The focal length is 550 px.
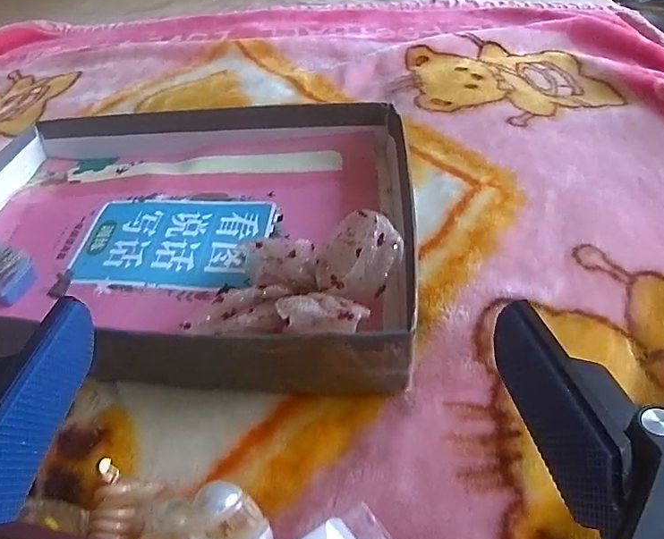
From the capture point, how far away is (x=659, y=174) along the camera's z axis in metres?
0.346

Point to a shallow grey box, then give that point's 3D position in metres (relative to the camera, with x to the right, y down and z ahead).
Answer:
[242, 366], at (-0.037, 0.042, 0.233)

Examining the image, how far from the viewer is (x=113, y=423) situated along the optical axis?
231mm

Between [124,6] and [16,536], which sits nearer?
[16,536]

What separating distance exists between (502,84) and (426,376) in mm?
342

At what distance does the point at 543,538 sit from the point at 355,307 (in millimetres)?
120

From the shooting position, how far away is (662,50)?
19.36 inches

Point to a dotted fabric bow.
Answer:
[316,279]

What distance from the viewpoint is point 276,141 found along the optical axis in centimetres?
40.5

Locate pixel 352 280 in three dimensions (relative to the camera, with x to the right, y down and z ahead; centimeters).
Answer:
(0.9, 0.5, 24.9)

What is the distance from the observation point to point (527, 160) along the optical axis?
1.232 feet

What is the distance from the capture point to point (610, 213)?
0.320m

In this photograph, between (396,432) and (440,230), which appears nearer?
(396,432)

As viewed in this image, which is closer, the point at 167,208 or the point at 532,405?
the point at 532,405

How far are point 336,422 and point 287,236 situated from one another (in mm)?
133

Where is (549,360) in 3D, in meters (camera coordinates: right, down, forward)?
(0.039, 0.018, 0.094)

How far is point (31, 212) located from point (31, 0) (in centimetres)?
120.3

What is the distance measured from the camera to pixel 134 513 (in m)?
0.191

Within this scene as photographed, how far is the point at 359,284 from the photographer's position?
249 mm
